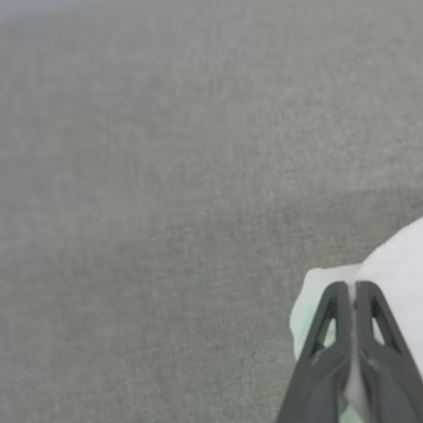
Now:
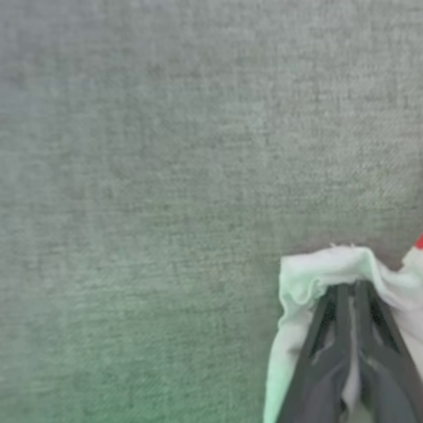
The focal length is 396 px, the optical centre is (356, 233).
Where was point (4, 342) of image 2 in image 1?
out of view
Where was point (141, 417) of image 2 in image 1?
out of view
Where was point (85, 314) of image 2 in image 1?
out of view
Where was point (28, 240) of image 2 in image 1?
out of view
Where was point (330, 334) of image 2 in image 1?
on the gripper
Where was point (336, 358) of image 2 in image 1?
on the gripper
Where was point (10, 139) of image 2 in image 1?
out of view
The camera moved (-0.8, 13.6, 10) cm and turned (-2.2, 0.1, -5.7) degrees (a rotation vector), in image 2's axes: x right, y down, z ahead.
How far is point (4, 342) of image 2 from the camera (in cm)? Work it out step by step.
Same point in image 1: out of view, so can't triangulate
Depth ≈ 8.0 cm
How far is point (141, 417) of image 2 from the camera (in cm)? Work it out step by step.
Same point in image 1: out of view, so can't triangulate
Depth ≈ 8.1 cm
